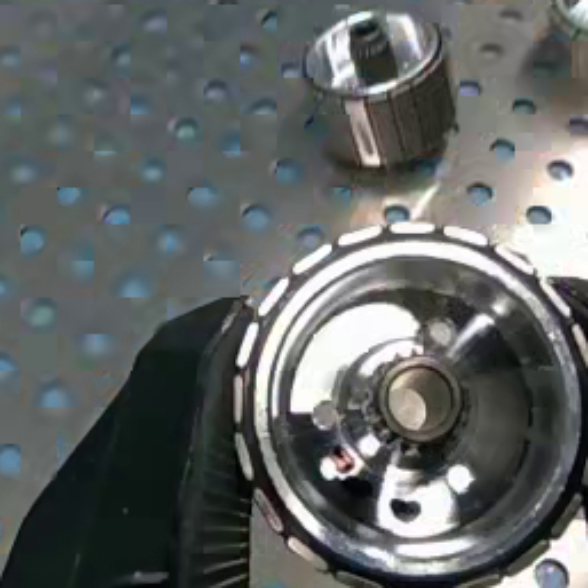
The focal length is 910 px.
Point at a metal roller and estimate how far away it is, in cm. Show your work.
Position in the image: (367, 83)
Opposite edges: (369, 11), (390, 165)
Size in the image = √((390 - 369)² + (165 - 11)²) = 155 px
Real size ≈ 5.0 cm
Distance = focal length × real size / size in the image = 910 × 5.0 / 155 = 29.4 cm
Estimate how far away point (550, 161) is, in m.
0.27
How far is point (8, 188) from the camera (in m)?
0.29
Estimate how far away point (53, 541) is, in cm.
6.7
